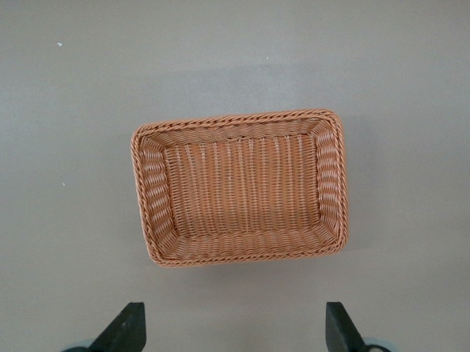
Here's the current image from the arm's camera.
To grab the basket at (x=236, y=187), do I steer left or right?
Left
In the direction the gripper is pointing, how far off is the basket at (x=236, y=187) in cm?
Around 39.7 cm
